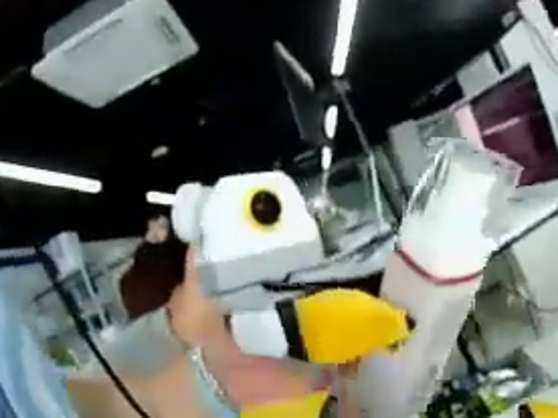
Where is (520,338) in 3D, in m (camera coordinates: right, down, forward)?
(1.201, 0.690, 1.868)

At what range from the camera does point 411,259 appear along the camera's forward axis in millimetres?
136

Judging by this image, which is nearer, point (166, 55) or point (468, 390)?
point (468, 390)

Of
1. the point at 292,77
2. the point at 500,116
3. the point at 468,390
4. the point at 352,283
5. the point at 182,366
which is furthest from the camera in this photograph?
the point at 292,77

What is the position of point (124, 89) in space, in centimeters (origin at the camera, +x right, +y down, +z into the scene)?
(-116.5, -81.2, 286.3)

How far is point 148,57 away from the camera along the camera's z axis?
264.1 cm

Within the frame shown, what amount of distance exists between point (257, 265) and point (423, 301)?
13.0cm

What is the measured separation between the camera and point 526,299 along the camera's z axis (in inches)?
70.84

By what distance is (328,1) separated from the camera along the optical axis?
114.82 inches

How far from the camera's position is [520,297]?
6.171ft

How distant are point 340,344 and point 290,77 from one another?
1.429m

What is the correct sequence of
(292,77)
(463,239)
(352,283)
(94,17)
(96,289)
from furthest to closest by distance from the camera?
(96,289) > (94,17) > (292,77) > (352,283) > (463,239)

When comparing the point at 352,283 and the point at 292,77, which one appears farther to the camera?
the point at 292,77

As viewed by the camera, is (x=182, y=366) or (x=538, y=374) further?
(x=538, y=374)

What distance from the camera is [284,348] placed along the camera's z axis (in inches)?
6.80

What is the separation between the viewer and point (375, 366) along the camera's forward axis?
0.157 metres

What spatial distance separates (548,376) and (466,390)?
10.9 centimetres

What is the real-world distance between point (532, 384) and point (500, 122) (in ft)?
1.842

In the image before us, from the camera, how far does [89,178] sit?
13.947 feet

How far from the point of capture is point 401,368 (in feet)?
0.481

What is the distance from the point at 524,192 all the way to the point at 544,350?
1.322 feet

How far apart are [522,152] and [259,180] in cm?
66.1

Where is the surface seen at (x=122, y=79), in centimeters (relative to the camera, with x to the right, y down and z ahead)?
(-113.4, -84.3, 272.2)
